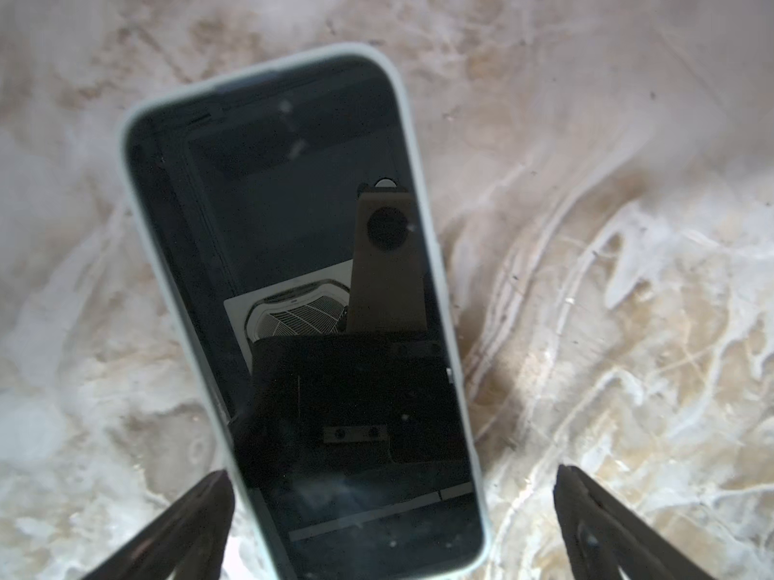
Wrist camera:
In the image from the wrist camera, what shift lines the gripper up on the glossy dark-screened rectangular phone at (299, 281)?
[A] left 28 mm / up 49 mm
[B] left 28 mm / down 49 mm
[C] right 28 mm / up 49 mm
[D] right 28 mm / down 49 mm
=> [A]
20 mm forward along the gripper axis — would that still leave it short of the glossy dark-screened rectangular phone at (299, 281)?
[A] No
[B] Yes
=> [B]
